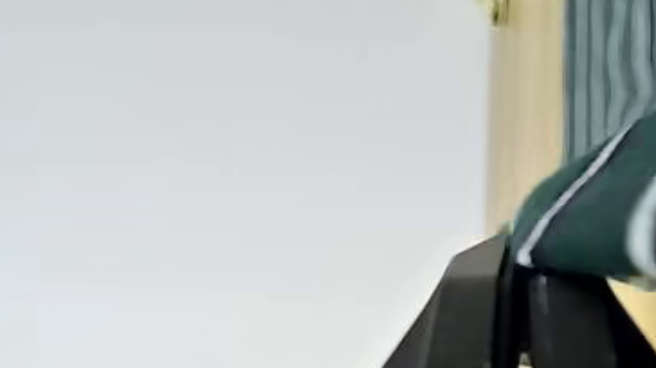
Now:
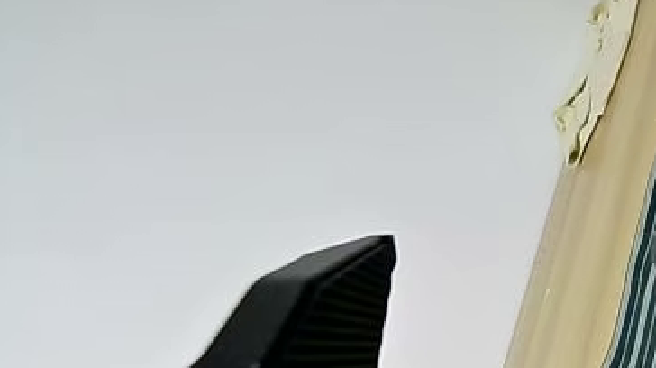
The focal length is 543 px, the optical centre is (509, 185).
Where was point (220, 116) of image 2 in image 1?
[115, 67]
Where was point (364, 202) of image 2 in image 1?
[299, 121]
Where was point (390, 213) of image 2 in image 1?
[328, 125]
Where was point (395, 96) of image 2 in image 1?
[296, 3]
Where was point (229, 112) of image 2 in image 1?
[124, 61]
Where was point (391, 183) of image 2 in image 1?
[321, 94]
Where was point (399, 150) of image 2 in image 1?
[318, 59]
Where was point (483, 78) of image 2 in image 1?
out of view
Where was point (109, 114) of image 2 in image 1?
out of view
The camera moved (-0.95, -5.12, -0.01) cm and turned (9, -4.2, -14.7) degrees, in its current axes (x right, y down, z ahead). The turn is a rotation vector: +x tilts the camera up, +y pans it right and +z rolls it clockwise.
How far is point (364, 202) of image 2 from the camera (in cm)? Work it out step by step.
Match in image 1: (299, 121)
Lens distortion: small
With the camera's turn undone = (299, 121) rotated by (-9, 4.2, 14.7) degrees = (357, 162)
Disparity in y = 162 − 202 = -40 px
Pixels from centre = 162 − 185 = -23 px
Depth = (focal length × move down − pixels from centre × move ahead) / disparity = (543 × (-5.12) − (-23) × (-0.01)) / (-40) = (-2780.16 − 0.23) / (-40) = -2780.39 / (-40) = 69.5 cm
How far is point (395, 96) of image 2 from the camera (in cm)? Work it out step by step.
Match in image 1: (296, 3)
Lens distortion: small
With the camera's turn undone = (296, 3) rotated by (-9, 4.2, 14.7) degrees = (387, 57)
Disparity in y = 57 − 96 = -39 px
Pixels from centre = 57 − 185 = -128 px
Depth = (focal length × move down − pixels from centre × move ahead) / disparity = (543 × (-5.12) − (-128) × (-0.01)) / (-39) = (-2780.16 − 1.28) / (-39) = -2781.44 / (-39) = 71.3 cm
